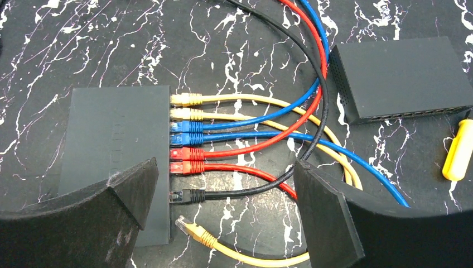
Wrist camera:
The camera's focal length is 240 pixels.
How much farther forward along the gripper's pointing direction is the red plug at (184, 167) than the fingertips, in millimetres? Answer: Approx. 50 millimetres.
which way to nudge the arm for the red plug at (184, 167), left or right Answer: Should be left.
